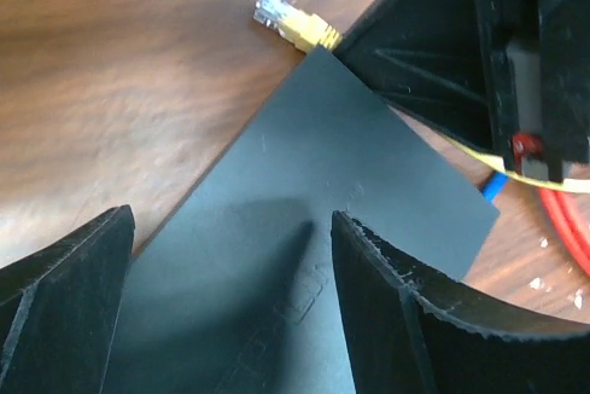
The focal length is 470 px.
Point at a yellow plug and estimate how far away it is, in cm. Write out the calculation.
Pixel: (302, 28)
Edges: (286, 39), (304, 12)
Apparent span = √((304 − 286)² + (39 − 12)²) = 32 px
Actual span ≈ 1.3 cm
Depth = focal length × actual span / apparent span = 470 × 1.3 / 32 = 19.1 cm
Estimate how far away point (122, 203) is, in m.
0.170
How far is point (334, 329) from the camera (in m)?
0.159
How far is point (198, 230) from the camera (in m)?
0.152
